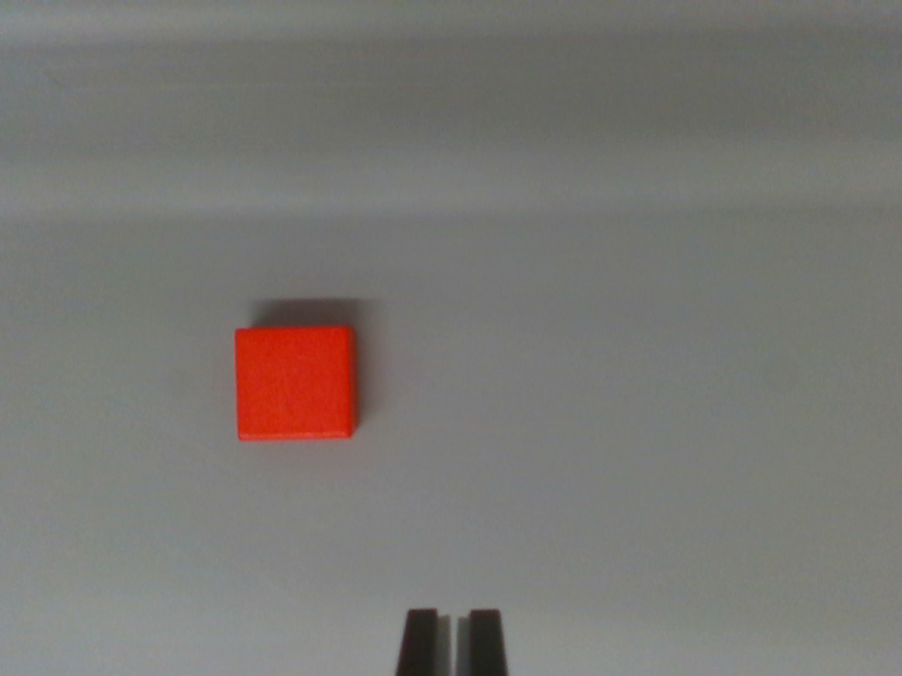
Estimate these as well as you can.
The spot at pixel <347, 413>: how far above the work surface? 20 millimeters.
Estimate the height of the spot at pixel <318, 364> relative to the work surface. 20 millimeters.
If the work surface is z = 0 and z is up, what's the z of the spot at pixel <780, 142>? 0 millimeters.
